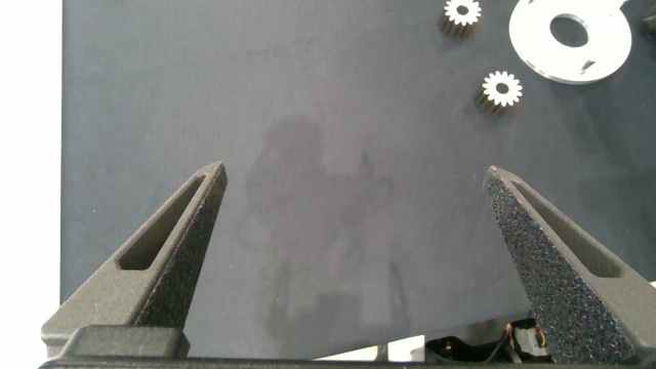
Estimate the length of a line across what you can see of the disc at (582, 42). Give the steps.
True size ≈ 14.0 cm
Edge pixels: (510, 42), (631, 42)
Size in pixels = 631 - 510 = 121 px
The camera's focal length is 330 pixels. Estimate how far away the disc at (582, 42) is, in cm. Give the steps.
Depth = focal length * true size / size in pixels = 330 * 14.0 / 121 = 38.2 cm
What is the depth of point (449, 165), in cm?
36.0
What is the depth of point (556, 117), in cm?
37.4
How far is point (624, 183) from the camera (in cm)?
35.5
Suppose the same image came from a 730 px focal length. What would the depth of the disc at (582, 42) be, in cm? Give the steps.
Depth = focal length * true size / size in pixels = 730 * 14.0 / 121 = 84.5 cm
